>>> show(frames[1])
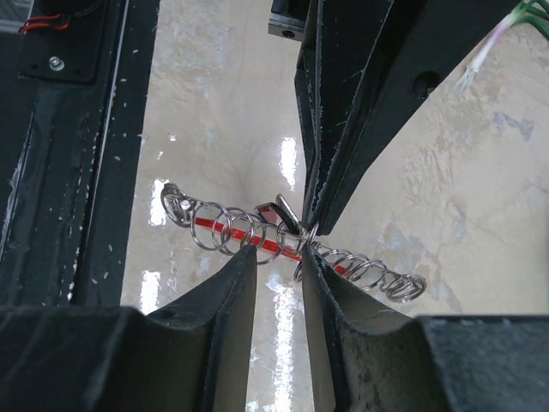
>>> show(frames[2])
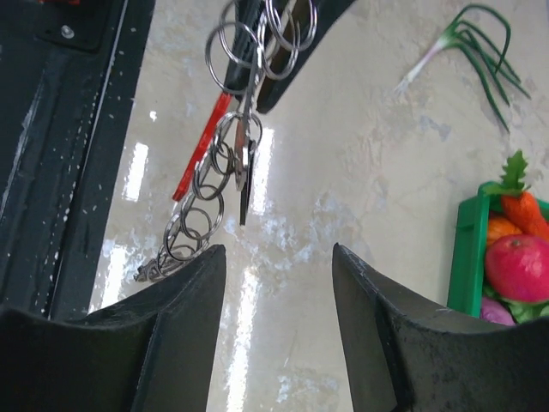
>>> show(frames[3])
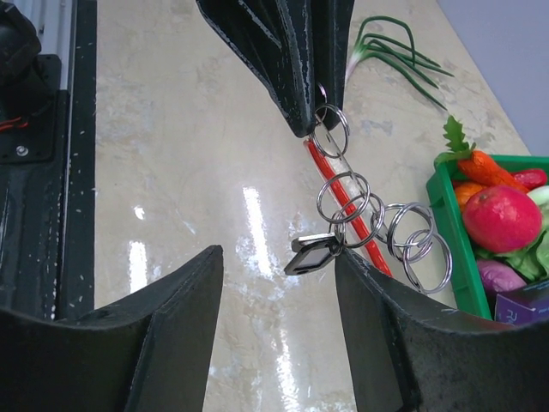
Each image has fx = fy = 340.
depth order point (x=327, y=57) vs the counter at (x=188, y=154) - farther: the counter at (x=188, y=154)
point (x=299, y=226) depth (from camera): 466 millimetres
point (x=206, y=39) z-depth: 601 millimetres
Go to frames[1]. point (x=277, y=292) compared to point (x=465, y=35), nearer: point (x=465, y=35)
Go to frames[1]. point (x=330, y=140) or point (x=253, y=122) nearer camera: point (x=330, y=140)
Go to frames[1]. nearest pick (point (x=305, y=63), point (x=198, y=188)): point (x=305, y=63)
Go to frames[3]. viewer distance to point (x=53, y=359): 43 millimetres
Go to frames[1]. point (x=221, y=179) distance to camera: 345 millimetres
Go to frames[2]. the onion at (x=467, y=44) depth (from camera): 574 millimetres
